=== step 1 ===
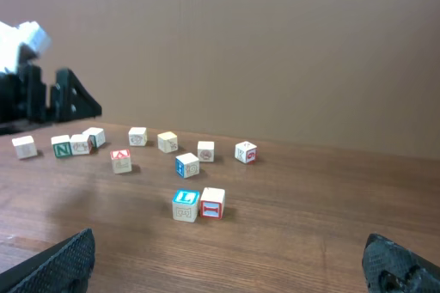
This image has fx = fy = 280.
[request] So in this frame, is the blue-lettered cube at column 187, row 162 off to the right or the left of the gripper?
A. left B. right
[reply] A
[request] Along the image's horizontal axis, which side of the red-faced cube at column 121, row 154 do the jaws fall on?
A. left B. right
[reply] B
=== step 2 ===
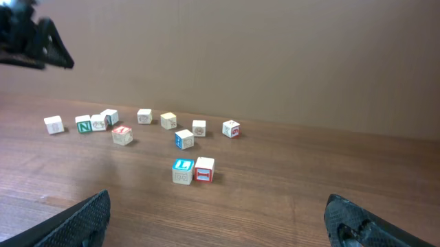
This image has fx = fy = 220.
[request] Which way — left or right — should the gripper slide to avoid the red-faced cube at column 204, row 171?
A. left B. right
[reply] B
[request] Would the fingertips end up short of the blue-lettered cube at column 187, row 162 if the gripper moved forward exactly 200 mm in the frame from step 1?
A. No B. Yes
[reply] B
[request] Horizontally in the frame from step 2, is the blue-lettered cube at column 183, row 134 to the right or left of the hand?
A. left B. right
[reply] A
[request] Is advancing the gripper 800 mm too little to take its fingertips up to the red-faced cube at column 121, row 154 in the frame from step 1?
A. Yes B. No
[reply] B
